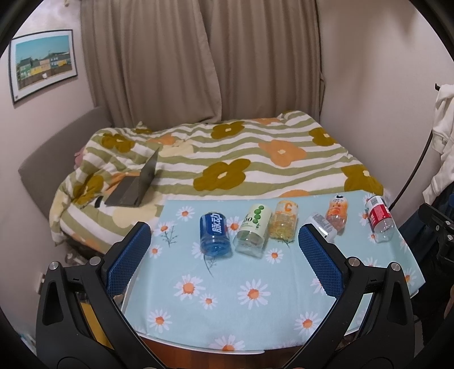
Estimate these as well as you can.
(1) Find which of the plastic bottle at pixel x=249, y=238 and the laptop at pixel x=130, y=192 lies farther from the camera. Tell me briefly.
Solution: The laptop is more distant.
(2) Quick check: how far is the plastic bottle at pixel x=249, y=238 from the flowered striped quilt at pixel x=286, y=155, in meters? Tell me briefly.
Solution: Roughly 0.761 m.
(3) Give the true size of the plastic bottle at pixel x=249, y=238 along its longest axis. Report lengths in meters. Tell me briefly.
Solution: My estimate is 0.119 m.
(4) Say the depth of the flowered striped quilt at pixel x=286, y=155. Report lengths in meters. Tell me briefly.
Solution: Its depth is about 0.995 m.
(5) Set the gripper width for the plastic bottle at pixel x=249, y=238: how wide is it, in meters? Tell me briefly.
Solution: About 0.057 m across.
